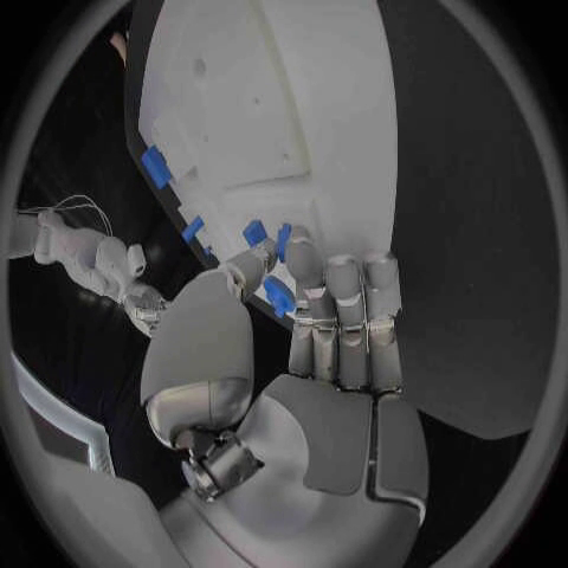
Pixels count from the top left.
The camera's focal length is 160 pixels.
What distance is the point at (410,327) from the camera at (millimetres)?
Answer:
approx. 128 millimetres
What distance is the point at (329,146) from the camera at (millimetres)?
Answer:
approx. 72 millimetres
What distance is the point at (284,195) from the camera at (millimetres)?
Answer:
approx. 116 millimetres
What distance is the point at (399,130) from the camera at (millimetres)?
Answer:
approx. 48 millimetres
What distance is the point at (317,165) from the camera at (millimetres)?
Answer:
approx. 84 millimetres
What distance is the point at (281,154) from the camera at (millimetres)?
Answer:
approx. 84 millimetres
